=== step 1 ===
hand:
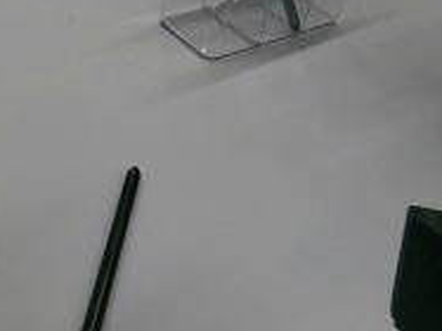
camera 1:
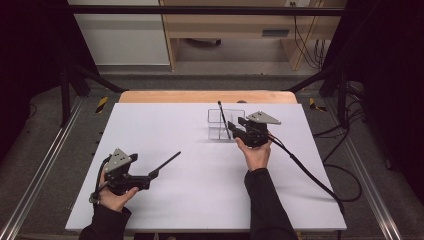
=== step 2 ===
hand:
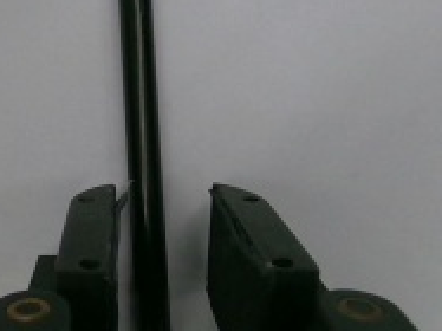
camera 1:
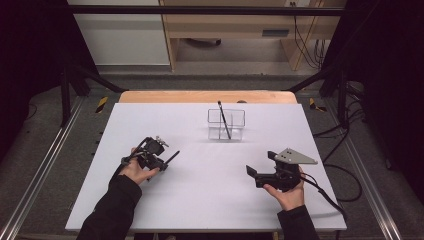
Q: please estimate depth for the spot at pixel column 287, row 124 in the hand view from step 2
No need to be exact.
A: 12 centimetres from the camera.
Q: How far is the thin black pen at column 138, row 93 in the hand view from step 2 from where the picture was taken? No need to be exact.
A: I'd estimate 11 centimetres.
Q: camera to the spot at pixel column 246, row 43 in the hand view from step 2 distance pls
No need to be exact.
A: Its depth is about 12 centimetres.
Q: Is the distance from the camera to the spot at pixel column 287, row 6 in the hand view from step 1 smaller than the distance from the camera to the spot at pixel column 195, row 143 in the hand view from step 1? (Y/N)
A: N.
